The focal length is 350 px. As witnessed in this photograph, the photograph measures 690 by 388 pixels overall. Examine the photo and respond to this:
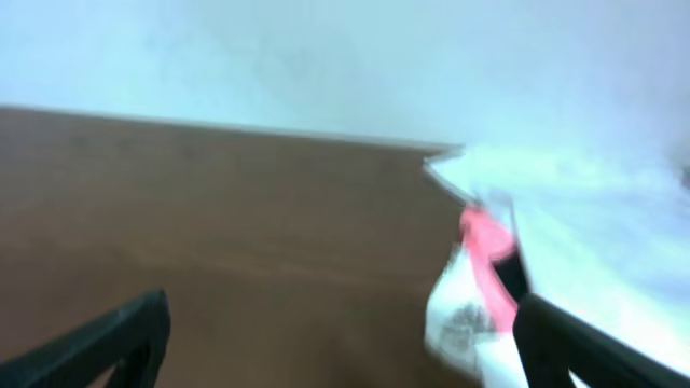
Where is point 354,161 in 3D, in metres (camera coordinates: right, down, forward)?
(0.020, -0.051, 0.578)

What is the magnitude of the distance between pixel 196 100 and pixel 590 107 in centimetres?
67.8

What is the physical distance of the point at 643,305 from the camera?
28.3cm

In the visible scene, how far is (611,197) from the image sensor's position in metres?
0.442

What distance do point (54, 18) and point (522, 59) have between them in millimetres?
786

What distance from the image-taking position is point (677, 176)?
58.0 centimetres

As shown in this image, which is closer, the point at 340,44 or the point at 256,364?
the point at 256,364

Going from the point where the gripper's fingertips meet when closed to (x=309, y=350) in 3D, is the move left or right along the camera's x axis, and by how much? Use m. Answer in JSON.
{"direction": "left", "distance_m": 0.027}

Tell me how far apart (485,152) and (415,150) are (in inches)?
4.59

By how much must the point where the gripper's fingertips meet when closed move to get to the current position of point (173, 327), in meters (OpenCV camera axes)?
(-0.151, 0.086, 0.217)

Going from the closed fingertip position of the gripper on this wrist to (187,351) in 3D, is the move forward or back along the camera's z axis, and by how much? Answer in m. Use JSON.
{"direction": "forward", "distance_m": 0.199}

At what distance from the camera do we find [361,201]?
1.602 ft

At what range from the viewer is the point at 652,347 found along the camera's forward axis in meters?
0.263

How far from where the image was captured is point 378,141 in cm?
64.2

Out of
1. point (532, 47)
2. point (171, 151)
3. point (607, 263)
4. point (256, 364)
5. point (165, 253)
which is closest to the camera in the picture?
point (256, 364)

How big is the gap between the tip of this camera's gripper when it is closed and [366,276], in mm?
285

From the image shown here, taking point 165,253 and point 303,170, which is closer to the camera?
point 165,253

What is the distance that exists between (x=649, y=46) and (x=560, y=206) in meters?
0.305

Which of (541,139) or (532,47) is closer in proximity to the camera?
(532,47)

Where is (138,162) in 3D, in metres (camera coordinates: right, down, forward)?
(-0.317, -0.047, 0.543)

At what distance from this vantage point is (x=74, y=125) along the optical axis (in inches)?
24.99

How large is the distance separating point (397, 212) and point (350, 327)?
0.615ft

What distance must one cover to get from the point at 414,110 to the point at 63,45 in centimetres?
64.0

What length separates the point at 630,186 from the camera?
1.792 feet

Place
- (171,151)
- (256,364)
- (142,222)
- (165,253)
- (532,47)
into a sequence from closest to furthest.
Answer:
(256,364) < (165,253) < (142,222) < (532,47) < (171,151)

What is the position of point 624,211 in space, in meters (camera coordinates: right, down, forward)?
(0.336, 0.023, 0.411)

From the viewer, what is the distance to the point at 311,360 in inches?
11.59
